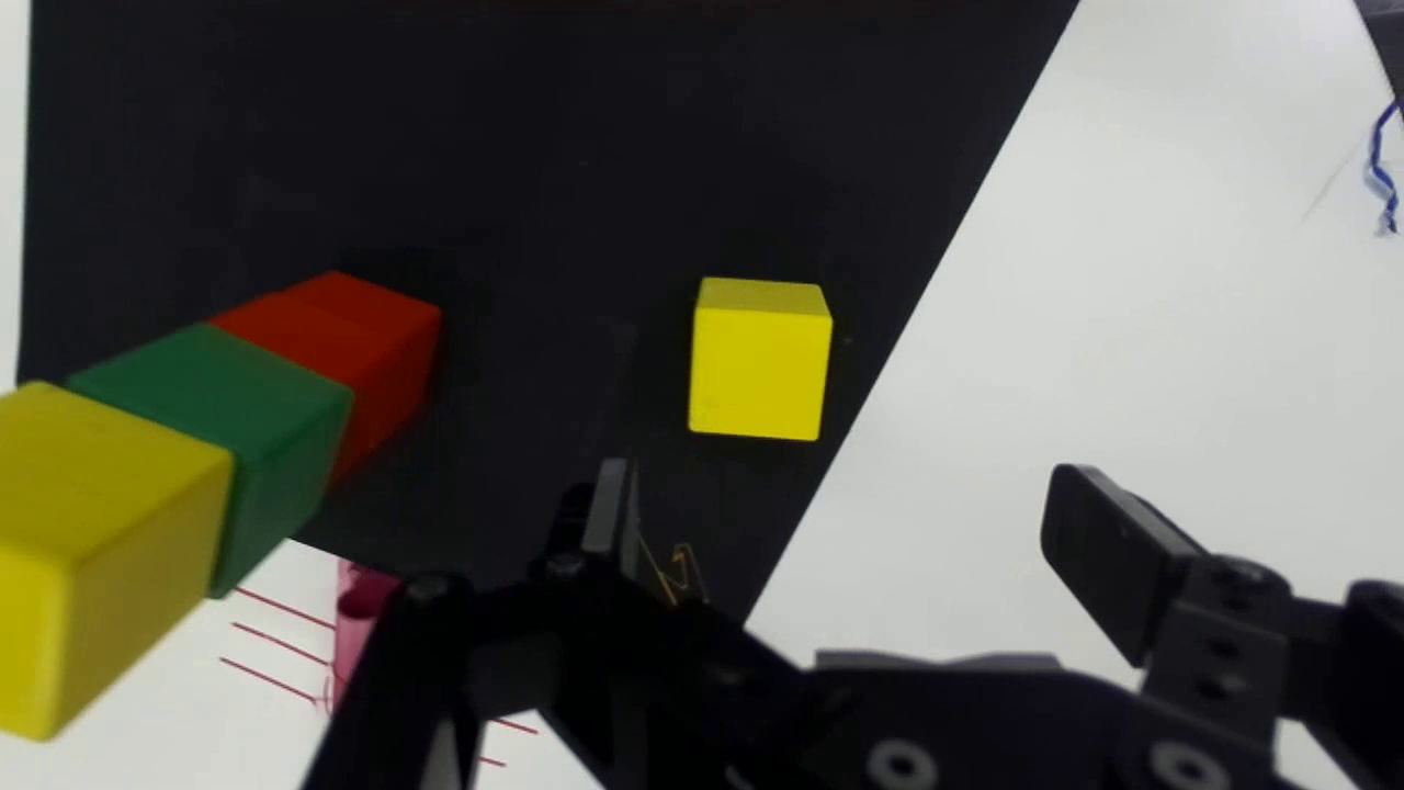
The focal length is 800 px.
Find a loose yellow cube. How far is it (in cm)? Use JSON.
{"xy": [760, 368], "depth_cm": 29.0}
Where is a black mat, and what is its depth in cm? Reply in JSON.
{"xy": [547, 144], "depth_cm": 32.2}
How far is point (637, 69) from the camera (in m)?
0.309
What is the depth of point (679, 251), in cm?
33.6
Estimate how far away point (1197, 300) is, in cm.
33.3
